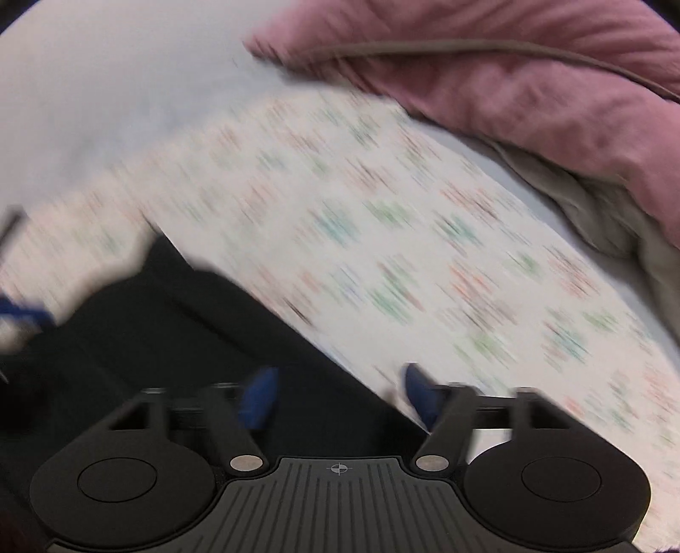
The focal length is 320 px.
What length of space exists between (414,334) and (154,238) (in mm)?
240

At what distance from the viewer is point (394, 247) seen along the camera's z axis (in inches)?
9.49

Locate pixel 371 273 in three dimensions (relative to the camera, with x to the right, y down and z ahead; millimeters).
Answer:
(19, -13, 227)

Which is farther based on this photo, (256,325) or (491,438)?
(256,325)

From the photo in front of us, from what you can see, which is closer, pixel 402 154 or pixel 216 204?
pixel 216 204

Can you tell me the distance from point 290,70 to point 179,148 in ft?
0.997

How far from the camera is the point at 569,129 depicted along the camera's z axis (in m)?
0.215

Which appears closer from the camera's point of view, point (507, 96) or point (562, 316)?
point (562, 316)

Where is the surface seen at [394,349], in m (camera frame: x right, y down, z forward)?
(0.031, 0.036, 0.194)

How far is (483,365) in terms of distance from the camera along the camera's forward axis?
187 mm

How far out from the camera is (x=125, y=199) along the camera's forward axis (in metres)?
0.292

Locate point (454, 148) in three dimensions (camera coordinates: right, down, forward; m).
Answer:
(0.132, -0.173, 0.334)

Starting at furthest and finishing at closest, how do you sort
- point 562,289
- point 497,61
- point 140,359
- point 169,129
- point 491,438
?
1. point 169,129
2. point 497,61
3. point 562,289
4. point 140,359
5. point 491,438

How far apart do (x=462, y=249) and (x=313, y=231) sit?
0.401 ft

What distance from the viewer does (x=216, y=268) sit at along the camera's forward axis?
22.9 centimetres

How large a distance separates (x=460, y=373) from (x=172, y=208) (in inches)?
11.53

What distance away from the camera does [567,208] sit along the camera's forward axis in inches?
10.17

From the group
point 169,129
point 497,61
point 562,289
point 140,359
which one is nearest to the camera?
point 140,359

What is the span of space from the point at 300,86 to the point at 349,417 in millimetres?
502

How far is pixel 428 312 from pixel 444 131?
27.6cm

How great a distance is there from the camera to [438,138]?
0.346m

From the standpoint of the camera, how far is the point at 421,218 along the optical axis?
0.261 m

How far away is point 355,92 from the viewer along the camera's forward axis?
0.416m
